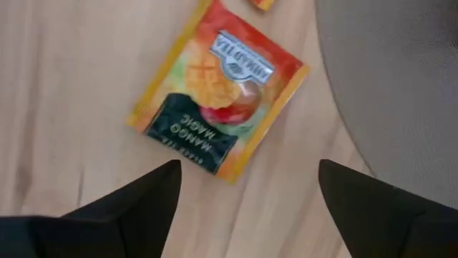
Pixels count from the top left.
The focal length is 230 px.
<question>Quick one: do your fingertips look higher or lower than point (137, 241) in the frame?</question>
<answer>Higher</answer>
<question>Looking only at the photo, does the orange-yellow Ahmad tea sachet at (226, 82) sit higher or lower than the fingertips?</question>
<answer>Higher</answer>
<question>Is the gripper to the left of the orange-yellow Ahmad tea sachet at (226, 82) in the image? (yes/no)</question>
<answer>No</answer>
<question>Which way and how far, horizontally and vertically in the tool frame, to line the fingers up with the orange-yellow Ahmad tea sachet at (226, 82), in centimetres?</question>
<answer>1.2 centimetres left, 3.9 centimetres up</answer>
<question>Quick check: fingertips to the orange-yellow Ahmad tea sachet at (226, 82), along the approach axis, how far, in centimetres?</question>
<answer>2.1 centimetres</answer>
